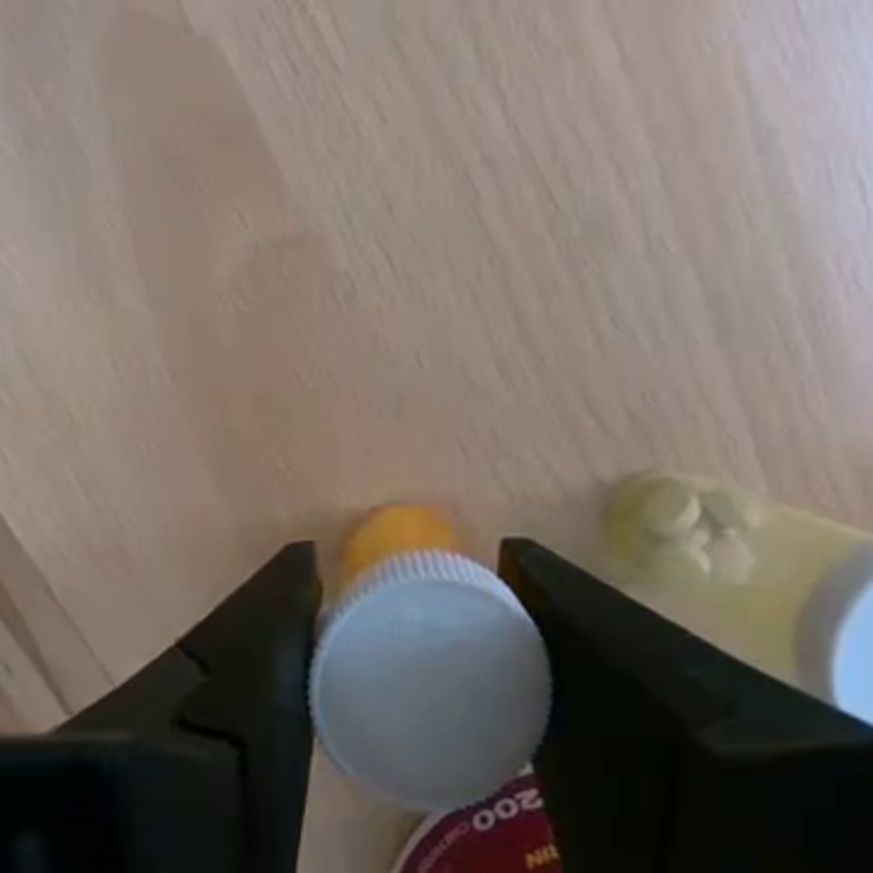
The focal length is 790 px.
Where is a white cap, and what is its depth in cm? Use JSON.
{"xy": [430, 677], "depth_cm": 8.0}
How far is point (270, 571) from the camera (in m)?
0.09
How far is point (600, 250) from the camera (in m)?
0.14
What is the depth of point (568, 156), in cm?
13.4
